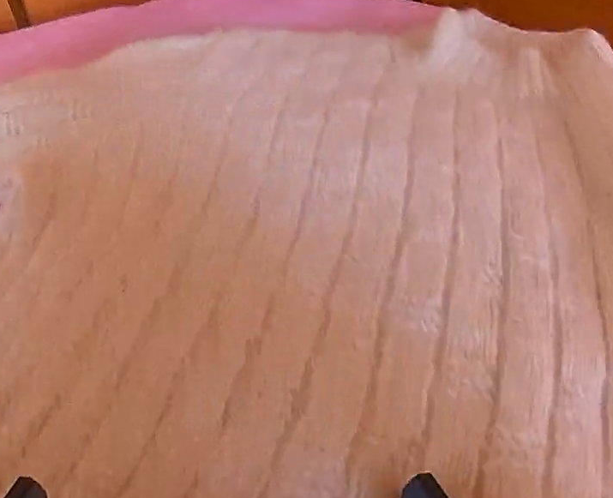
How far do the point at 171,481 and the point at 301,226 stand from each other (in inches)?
3.78

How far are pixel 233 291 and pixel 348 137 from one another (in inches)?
3.65

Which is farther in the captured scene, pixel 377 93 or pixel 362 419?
pixel 377 93

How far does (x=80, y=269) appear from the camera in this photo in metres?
0.17

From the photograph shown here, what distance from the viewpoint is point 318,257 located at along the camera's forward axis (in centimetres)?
17.1

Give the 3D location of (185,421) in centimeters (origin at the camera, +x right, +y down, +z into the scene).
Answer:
(-3.1, 4.5, 12.9)

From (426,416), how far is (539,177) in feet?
0.40

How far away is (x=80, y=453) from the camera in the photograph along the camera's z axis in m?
0.12

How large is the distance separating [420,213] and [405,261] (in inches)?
0.99

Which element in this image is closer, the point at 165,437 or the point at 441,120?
the point at 165,437

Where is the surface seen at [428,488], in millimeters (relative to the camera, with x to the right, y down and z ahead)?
(28, 50, 102)

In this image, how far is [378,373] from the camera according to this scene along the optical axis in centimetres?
14.0

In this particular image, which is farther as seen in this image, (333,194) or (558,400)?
(333,194)

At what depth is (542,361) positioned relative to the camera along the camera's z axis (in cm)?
14.1

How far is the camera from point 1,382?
0.452 feet

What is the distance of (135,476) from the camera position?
0.385 ft

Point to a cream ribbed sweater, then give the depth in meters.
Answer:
(308,306), 0.156 meters

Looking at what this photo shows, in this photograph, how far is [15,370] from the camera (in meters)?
0.14
